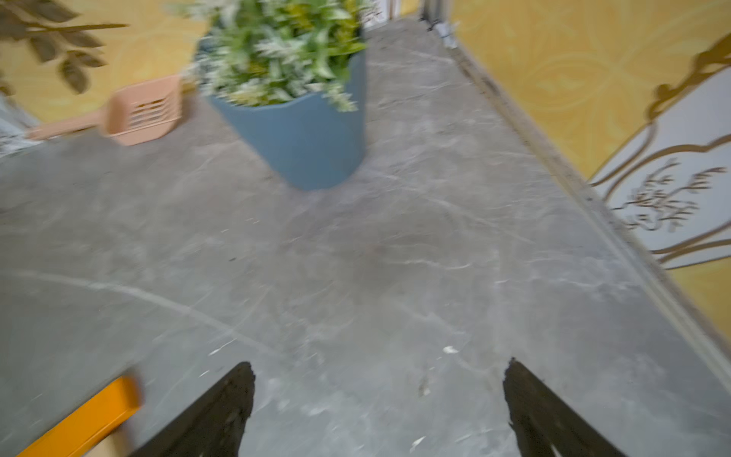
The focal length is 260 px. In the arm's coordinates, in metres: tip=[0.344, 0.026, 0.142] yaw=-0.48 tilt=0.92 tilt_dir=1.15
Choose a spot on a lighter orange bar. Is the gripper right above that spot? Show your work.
Lighter orange bar: at (77, 433)
Where the gripper would land: (386, 370)
Gap right in the picture ≈ -0.247 m
Gap up in the picture ≈ -0.043 m
Picture right, in the arm's axes = (cos(yaw), sin(yaw)) = (cos(-0.48), sin(-0.48)) = (0.887, -0.462)
Picture up, in the arm's axes = (-sin(yaw), cos(yaw)) = (0.462, 0.887)
Move = gap right × picture right + gap up × picture up = -0.247 × (0.887, -0.462) + (-0.043) × (0.462, 0.887) = (-0.239, 0.076) m
New position = tip + move = (0.344, 0.026) + (-0.239, 0.076) = (0.105, 0.102) m
Length of the move = √((-0.239)² + 0.076²) = 0.251 m
Lined up (within 0.02 m)? 0.251 ≥ 0.02, so no
